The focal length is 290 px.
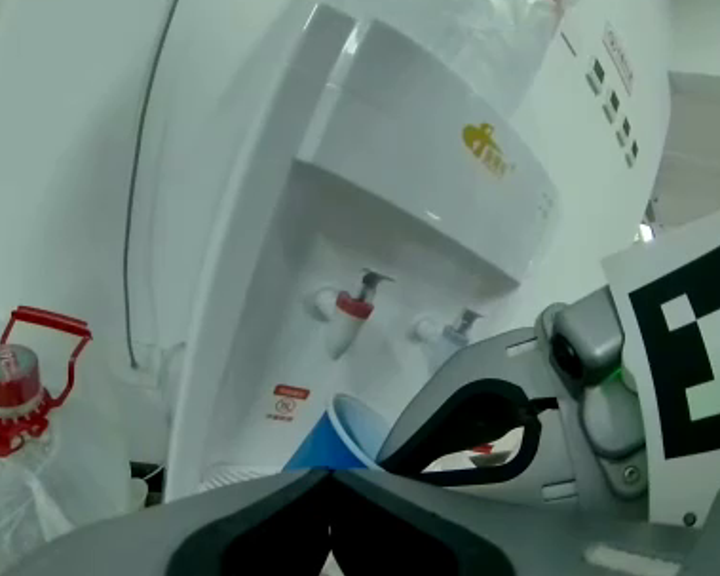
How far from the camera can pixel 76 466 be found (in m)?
0.165

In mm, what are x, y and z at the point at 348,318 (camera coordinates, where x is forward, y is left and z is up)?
(180, 7, -19)

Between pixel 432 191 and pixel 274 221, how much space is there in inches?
4.12

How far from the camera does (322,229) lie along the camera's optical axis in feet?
0.659

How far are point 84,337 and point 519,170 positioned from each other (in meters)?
0.454

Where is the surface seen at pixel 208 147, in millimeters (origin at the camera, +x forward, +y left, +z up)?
(341, 196, 195)

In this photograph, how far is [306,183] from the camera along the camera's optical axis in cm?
16.5

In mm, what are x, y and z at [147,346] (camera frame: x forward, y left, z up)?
(382, 343, -87)

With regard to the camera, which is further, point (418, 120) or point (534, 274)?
point (534, 274)

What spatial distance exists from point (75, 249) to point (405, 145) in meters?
0.435

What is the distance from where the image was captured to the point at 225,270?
0.155 metres

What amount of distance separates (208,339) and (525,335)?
0.178 metres

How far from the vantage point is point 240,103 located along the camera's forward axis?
13.38 inches

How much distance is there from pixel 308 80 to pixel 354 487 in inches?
7.43

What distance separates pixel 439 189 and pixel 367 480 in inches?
7.04

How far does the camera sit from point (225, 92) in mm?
326

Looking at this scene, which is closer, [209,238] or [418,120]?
[418,120]

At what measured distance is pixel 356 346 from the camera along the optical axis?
0.836 ft

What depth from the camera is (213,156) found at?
348 mm

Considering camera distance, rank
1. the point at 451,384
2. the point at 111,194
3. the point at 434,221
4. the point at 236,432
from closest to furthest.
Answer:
the point at 451,384 < the point at 434,221 < the point at 236,432 < the point at 111,194

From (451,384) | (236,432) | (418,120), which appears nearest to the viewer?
(451,384)

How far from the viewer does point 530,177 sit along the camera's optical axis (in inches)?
9.02
